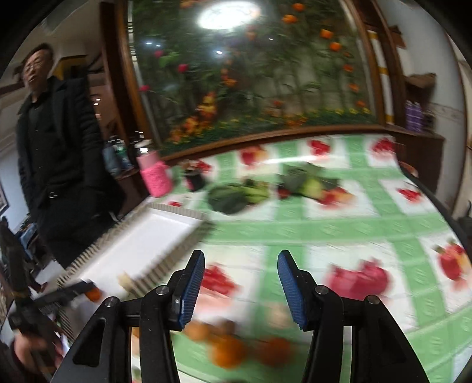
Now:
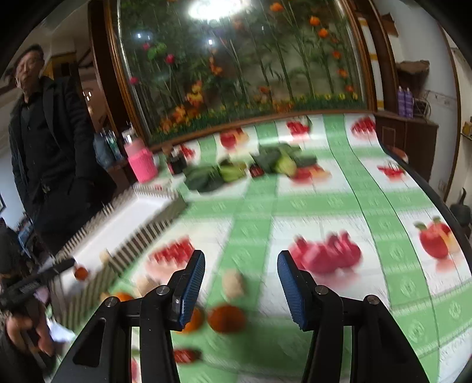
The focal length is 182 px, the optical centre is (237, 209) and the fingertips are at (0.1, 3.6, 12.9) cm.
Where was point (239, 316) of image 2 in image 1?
[291, 349]
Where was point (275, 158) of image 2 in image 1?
[301, 179]
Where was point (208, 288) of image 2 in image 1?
[249, 319]
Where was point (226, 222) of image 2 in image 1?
[257, 247]
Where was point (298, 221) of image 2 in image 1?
[329, 247]
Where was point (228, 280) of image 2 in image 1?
[273, 312]
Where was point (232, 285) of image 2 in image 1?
[278, 318]
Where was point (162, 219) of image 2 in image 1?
[185, 241]
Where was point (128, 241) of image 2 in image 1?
[150, 265]
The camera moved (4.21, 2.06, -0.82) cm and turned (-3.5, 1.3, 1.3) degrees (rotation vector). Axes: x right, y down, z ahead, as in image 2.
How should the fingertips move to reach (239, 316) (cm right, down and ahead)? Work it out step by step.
Match in image 1: (291, 349)
Lens distortion: too large to triangulate
Depth ≈ 13.7 cm
Right of the camera ≈ 0.2 cm
Down from the camera ≈ 9.2 cm
From the fingertips = (right, down, depth) − fingertips = (0.2, 9.2, 13.7) − (0.1, 3.6, 12.9) = (0.1, 5.6, 0.8) cm
Is that point where the fingertips would close? no
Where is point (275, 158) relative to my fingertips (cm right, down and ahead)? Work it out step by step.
Match in image 1: (301, 179)
Lens distortion: too large to triangulate
Depth ≈ 33.9 cm
Right of the camera ≈ 7.4 cm
Down from the camera ≈ -9.9 cm
From the fingertips = (right, down, depth) − fingertips = (7.4, -9.9, 33.9) − (0.1, 3.6, 12.9) = (7.3, -13.5, 21.0) cm
Is that point where the fingertips would close? no
